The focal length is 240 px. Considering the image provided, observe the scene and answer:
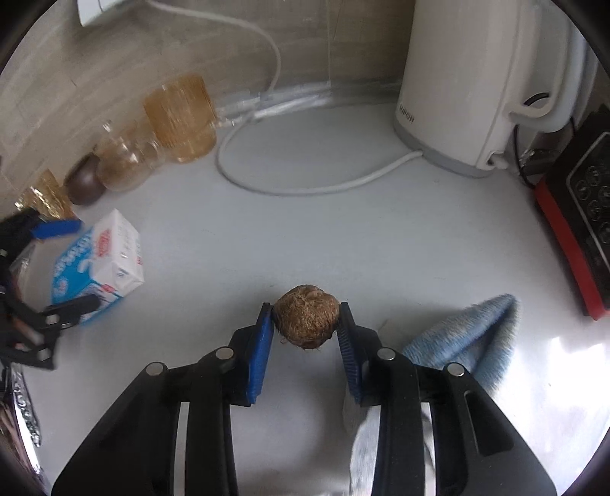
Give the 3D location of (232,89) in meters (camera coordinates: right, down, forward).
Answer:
(-0.091, -0.207, 0.238)

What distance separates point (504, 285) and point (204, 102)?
333mm

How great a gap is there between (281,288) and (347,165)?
135 mm

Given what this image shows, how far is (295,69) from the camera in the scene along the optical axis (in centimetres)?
23.7

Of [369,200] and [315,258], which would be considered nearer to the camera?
[315,258]

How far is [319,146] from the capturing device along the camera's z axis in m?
0.232

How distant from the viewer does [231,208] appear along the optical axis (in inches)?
7.68

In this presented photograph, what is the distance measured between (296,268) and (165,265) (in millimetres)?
109

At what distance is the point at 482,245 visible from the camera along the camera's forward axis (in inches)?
6.30

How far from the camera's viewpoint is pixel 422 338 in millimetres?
105

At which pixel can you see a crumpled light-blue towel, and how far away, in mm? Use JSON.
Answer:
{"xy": [469, 340], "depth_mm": 87}

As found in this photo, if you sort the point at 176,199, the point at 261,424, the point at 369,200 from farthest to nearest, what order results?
the point at 176,199 → the point at 369,200 → the point at 261,424

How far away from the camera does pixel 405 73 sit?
0.188 m

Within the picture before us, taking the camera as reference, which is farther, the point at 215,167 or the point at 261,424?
the point at 215,167

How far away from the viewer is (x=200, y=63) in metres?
0.193

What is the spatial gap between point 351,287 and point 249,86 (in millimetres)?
272

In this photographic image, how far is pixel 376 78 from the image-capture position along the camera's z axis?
0.266 metres

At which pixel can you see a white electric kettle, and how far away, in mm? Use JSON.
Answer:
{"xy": [472, 84], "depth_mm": 124}

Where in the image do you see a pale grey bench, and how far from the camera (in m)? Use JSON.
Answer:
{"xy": [343, 237], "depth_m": 0.173}

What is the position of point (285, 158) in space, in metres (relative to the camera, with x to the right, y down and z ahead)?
(-0.019, -0.093, 0.224)
